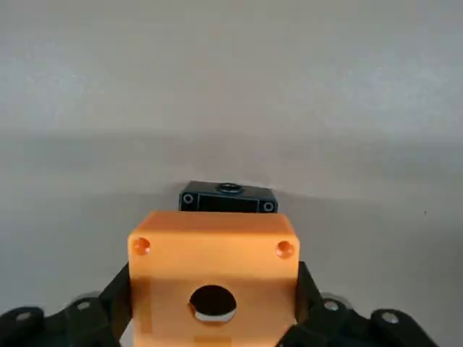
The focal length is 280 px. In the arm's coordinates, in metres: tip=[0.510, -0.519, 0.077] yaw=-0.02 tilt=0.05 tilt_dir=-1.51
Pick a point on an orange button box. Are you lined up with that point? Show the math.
Orange button box: pixel (213, 271)
Going straight down, the gripper lands at: (217, 268)
Error right in the picture ≈ 0.000 m
Error up in the picture ≈ 0.012 m
Picture right, in the arm's axes = (cos(yaw), sin(yaw)) = (cos(-0.02), sin(-0.02)) = (1.000, -0.020)
Picture up, in the arm's axes = (-sin(yaw), cos(yaw)) = (0.020, 1.000)
Move = error right × picture right + error up × picture up = 0.000 × (1.000, -0.020) + 0.012 × (0.020, 1.000) = (0.000, 0.012) m
Goal = tip + move = (0.510, -0.519) + (0.000, 0.012) = (0.510, -0.507) m
Distance to move = √(0.000² + 0.012²) = 0.012 m
Lined up (within 0.02 m)? 0.012 < 0.02, so yes
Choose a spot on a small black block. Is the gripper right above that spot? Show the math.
Small black block: pixel (228, 197)
Going straight down, the gripper lands at: (217, 268)
Error right in the picture ≈ 0.004 m
Error up in the picture ≈ 0.028 m
Picture right, in the arm's axes = (cos(yaw), sin(yaw)) = (cos(-0.02), sin(-0.02)) = (1.000, -0.020)
Picture up, in the arm's axes = (-sin(yaw), cos(yaw)) = (0.020, 1.000)
Move = error right × picture right + error up × picture up = 0.004 × (1.000, -0.020) + 0.028 × (0.020, 1.000) = (0.005, 0.028) m
Goal = tip + move = (0.510, -0.519) + (0.005, 0.028) = (0.515, -0.491) m
Distance to move = √(0.005² + 0.028²) = 0.028 m
Lined up (within 0.02 m)? 0.028 ≥ 0.02, so no
